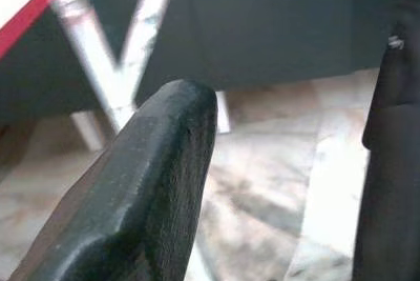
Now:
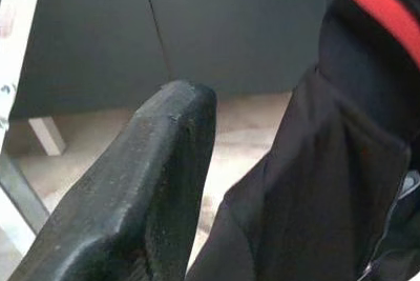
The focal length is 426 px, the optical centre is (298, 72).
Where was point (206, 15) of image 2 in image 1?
[239, 6]
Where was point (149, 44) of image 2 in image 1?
[187, 37]
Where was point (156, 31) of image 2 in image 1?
[194, 23]
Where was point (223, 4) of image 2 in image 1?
out of view
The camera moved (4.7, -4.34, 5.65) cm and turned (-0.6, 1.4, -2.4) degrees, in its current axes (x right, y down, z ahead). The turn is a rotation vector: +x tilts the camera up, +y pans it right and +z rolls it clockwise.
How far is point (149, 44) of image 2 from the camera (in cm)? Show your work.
Same point in image 1: (187, 37)
Lens distortion: small
Corrected for the turn = (187, 37) rotated by (0.6, -1.4, 2.4) degrees = (177, 27)
Shift in x = 177 − 149 = 28 px
Pixels from centre = 177 − 298 = -121 px
Depth = (focal length × move right − pixels from centre × move ahead) / shift = (426 × 4.7 − (-121) × 5.65) / 28 = (2002.2 − (-683.65)) / 28 = 2685.85 / 28 = 95.9 cm
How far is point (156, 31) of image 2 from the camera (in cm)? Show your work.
Same point in image 1: (194, 23)
Lens distortion: small
Corrected for the turn = (194, 23) rotated by (0.6, -1.4, 2.4) degrees = (185, 14)
Shift in x = 185 − 156 = 29 px
Pixels from centre = 185 − 298 = -113 px
Depth = (focal length × move right − pixels from centre × move ahead) / shift = (426 × 4.7 − (-113) × 5.65) / 29 = (2002.2 − (-638.45)) / 29 = 2640.65 / 29 = 91.1 cm
